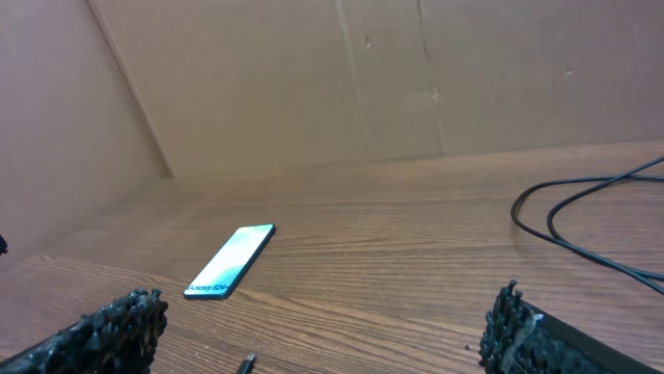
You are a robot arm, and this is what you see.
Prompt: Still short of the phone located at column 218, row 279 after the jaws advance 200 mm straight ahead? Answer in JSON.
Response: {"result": true}

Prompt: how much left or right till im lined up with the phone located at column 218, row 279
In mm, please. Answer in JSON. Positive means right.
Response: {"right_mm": -152}

